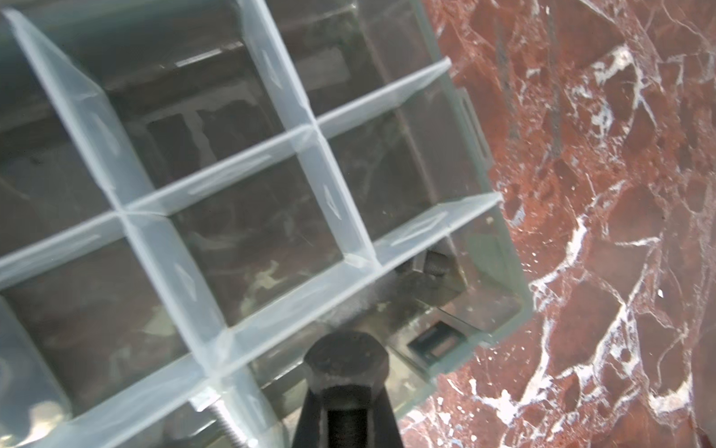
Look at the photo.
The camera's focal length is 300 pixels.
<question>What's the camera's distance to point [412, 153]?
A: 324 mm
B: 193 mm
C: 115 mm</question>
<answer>B: 193 mm</answer>
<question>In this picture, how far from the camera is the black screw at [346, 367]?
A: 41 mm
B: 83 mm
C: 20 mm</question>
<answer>B: 83 mm</answer>
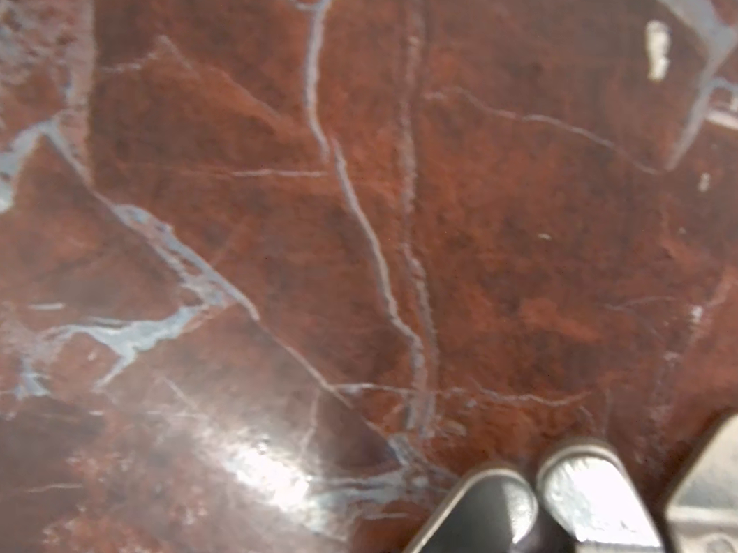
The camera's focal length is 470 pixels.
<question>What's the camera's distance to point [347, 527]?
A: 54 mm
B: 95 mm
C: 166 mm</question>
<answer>B: 95 mm</answer>
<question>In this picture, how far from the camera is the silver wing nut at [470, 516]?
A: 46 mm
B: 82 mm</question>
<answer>B: 82 mm</answer>
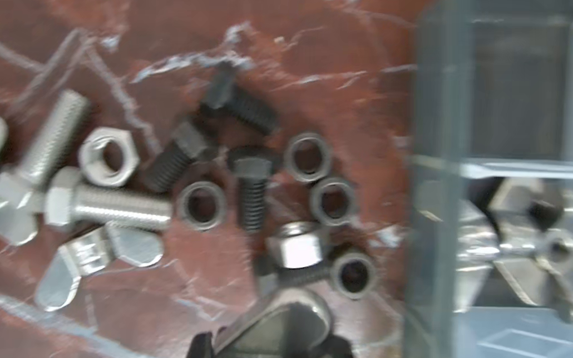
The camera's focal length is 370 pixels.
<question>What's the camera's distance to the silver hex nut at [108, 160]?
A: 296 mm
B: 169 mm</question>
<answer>B: 169 mm</answer>
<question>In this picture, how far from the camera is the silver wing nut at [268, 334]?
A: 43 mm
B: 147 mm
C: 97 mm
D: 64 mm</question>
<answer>C: 97 mm</answer>
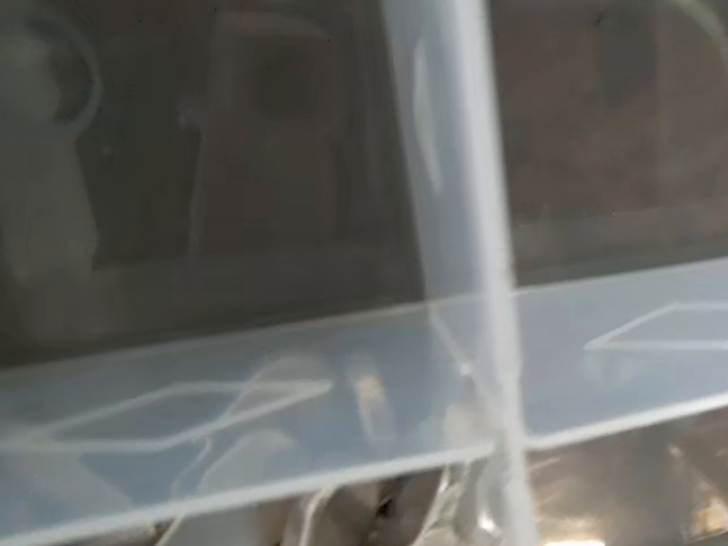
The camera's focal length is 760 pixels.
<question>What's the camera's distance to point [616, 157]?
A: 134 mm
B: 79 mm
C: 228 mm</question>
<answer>A: 134 mm</answer>
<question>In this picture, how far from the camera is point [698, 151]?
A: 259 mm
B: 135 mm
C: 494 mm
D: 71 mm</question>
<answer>B: 135 mm</answer>
